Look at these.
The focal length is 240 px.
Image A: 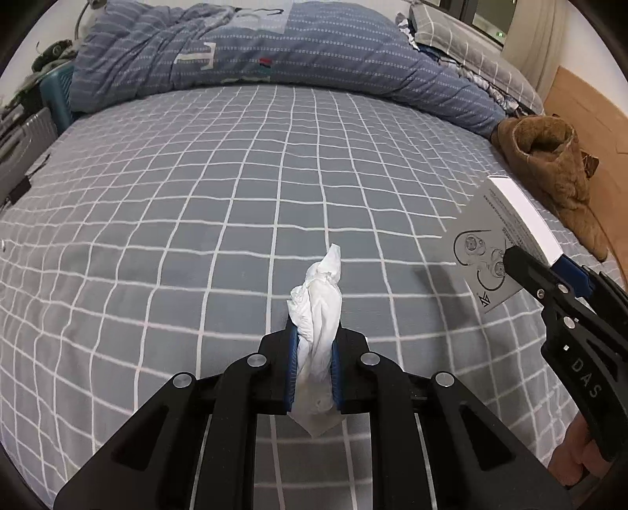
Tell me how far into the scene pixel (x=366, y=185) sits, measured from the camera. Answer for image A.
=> Approximately 29.1cm.
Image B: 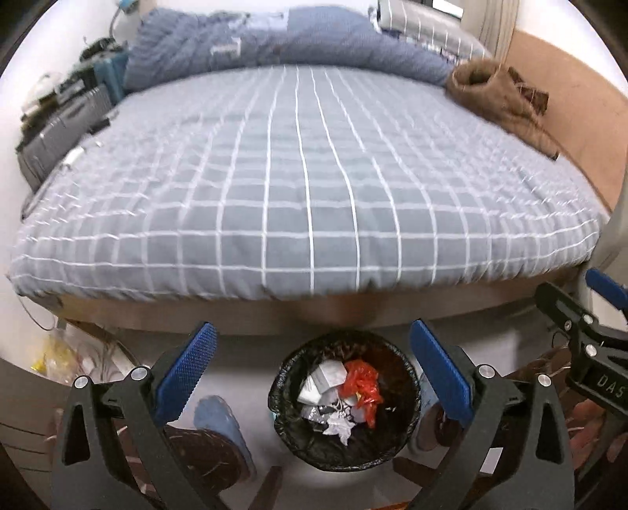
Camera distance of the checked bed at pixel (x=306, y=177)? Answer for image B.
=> About 28.8cm.
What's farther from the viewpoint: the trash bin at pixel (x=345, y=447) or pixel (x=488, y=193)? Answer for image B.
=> The trash bin at pixel (x=345, y=447) is further.
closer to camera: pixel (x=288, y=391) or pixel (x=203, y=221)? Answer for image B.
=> Pixel (x=203, y=221) is nearer.
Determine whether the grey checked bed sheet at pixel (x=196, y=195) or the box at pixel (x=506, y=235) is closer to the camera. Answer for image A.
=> The box.
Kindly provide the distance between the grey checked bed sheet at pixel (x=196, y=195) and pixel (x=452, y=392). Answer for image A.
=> Approximately 27.4cm.
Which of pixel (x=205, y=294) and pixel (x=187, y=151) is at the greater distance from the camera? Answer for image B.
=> Pixel (x=187, y=151) is further away.
